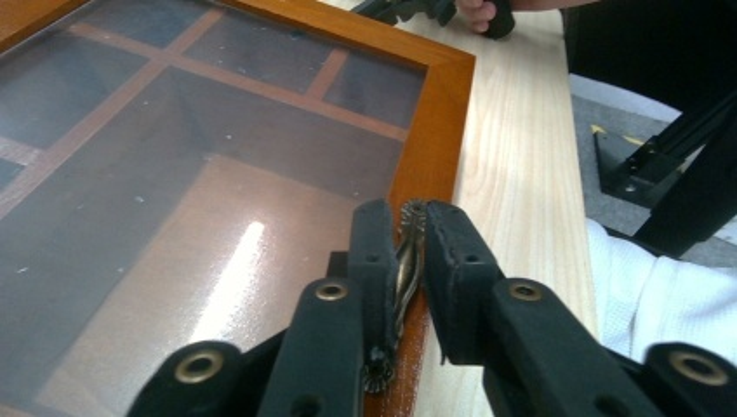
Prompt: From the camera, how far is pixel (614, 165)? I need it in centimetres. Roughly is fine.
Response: 143 centimetres.

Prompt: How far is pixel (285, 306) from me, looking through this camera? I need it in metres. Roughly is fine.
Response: 0.15 metres.

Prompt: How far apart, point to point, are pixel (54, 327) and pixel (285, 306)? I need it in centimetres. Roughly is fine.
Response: 7 centimetres.

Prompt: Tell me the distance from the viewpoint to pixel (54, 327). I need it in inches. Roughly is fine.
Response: 4 inches.

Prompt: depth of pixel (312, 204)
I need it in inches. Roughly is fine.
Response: 7 inches.

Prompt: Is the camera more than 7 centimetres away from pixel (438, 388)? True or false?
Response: True.

